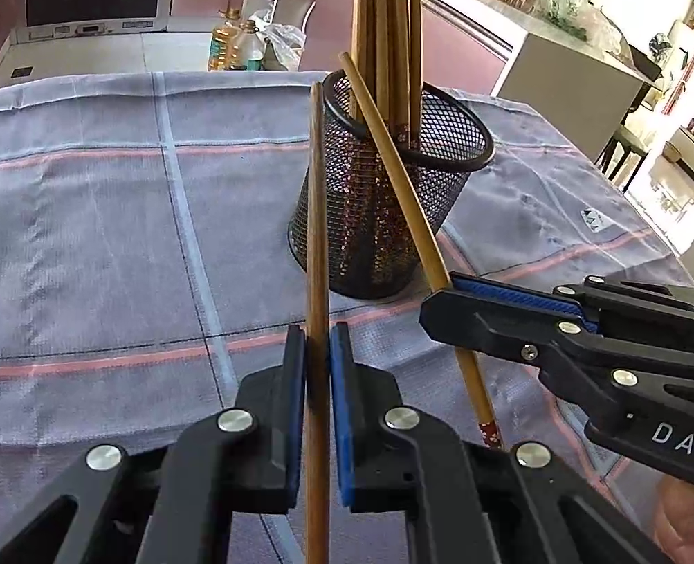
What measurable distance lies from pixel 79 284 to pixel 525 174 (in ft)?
1.26

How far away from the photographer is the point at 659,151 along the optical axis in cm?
370.6

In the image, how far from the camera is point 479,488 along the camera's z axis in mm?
72

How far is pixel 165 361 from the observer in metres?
0.18

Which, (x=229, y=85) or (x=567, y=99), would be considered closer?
(x=229, y=85)

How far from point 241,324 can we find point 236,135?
0.16 metres

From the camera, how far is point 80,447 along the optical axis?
0.458 ft

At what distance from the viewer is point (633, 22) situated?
12.448ft

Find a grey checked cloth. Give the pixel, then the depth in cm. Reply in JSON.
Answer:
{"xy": [48, 224], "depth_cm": 19.4}

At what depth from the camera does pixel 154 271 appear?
20.5 centimetres

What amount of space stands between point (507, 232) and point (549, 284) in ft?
0.17

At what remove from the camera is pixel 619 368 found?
0.10m

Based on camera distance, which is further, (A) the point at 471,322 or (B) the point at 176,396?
(B) the point at 176,396

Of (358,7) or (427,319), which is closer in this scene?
(427,319)

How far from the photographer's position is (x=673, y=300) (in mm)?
134

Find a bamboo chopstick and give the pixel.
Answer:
(316, 210)

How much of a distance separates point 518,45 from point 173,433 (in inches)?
29.73

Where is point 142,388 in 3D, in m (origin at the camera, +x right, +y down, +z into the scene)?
(-0.087, 0.049, 0.166)

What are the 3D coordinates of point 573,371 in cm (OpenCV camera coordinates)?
(6.2, 2.6, 10.3)
